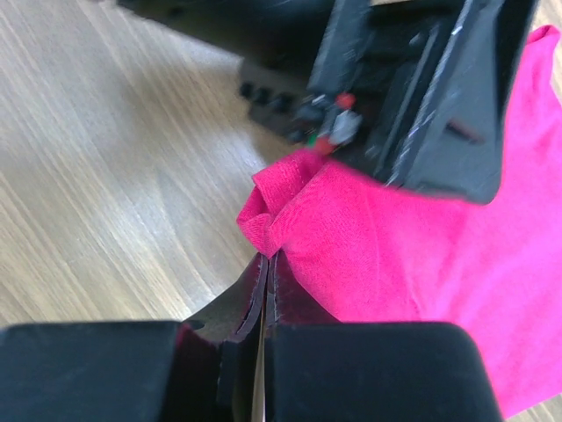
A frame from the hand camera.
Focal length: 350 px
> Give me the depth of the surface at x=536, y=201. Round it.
20 centimetres
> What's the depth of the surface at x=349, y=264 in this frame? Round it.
16 centimetres
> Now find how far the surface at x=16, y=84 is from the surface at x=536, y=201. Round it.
31 centimetres
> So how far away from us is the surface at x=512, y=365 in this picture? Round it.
21 centimetres
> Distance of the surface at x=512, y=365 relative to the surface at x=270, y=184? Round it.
19 centimetres
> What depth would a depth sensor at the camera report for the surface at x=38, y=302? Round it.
21 centimetres
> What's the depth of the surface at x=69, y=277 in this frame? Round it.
21 centimetres
